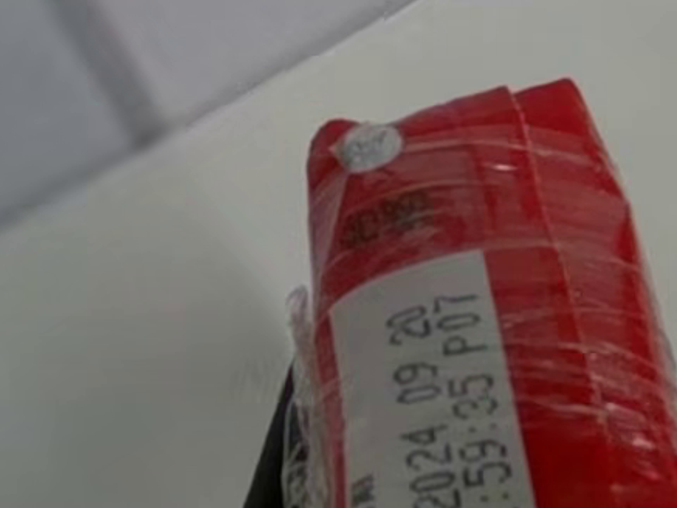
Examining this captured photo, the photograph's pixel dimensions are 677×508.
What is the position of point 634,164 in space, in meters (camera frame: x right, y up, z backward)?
(0.102, 0.030, -0.345)

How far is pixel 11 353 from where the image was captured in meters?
0.36

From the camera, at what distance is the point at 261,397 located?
0.32 metres

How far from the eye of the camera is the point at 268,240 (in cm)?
36.0

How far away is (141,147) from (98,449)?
0.411ft

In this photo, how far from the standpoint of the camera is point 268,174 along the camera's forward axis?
1.239 ft

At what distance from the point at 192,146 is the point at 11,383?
0.369 feet

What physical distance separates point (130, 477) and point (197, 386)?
0.121 feet

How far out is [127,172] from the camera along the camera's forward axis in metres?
0.39

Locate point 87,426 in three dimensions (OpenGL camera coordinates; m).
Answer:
(-0.083, -0.058, -0.332)

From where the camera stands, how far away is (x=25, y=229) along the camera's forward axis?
389 millimetres

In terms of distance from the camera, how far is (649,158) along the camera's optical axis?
34.5 cm

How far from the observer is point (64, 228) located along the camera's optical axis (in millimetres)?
384

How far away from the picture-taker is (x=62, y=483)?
321mm

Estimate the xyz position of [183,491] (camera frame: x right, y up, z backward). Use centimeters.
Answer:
(-4.8, -7.5, -31.0)
